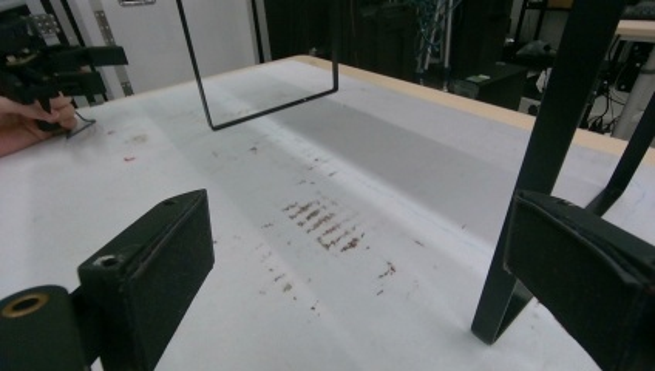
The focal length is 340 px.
the spot at (603, 229) vs the stand leg near (543, 176), which is further away
(A) the spot at (603, 229)
(B) the stand leg near (543, 176)
B
Estimate the distance between the camera and the spot at (470, 36).
(A) 337.9 cm
(B) 543.6 cm
(C) 210.1 cm
(D) 130.6 cm
C
What's the distance from my viewpoint to the spot at (124, 39)?
(A) 275.1 cm
(B) 54.5 cm
(C) 160.4 cm
(D) 93.5 cm
C
Find the depth of the spot at (275, 184).
(A) 30.6 cm
(B) 17.4 cm
A
Taking the spot at (179, 201) as the reference, how far behind it is the spot at (260, 252) in depth?
(A) 1.9 cm
(B) 14.9 cm
(C) 3.8 cm
(D) 7.5 cm
B
distance from the stand leg near (543, 176) to the spot at (470, 36)?
(A) 465.5 cm
(B) 1833.5 cm
(C) 234.5 cm
(D) 923.8 cm
C
